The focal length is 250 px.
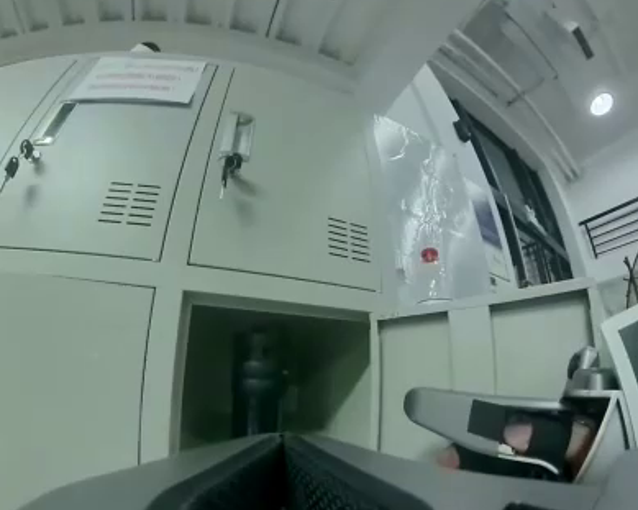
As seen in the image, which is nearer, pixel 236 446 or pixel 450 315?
pixel 236 446

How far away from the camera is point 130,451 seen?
15.1 centimetres

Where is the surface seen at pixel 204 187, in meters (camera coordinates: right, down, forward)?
(-0.146, -0.093, 0.308)

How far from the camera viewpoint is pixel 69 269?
0.647 ft

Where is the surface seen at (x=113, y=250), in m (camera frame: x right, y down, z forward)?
(-0.228, -0.017, 0.228)

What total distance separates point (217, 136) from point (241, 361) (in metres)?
0.341

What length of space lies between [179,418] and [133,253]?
19.5 cm

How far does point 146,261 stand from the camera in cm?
24.0

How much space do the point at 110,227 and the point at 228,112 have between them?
266 mm

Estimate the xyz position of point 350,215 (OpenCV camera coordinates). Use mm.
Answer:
(48, -61, 393)

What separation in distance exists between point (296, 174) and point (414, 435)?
39.6 centimetres

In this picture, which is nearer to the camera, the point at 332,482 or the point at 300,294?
the point at 332,482

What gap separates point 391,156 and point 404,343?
53.0 centimetres

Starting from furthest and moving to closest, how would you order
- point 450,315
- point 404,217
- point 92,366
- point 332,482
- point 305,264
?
1. point 404,217
2. point 305,264
3. point 450,315
4. point 92,366
5. point 332,482

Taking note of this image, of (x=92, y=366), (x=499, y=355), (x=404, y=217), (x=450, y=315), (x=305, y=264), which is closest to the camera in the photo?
(x=92, y=366)

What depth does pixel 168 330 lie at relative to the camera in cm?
22.0

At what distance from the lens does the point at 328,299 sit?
0.317 m

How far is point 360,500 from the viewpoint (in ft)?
0.163

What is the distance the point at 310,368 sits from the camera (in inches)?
21.58

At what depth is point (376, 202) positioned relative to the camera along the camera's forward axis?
0.433 m

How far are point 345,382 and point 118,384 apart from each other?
0.388 meters

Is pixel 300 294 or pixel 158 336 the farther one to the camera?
pixel 300 294

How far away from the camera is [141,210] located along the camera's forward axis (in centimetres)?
26.1
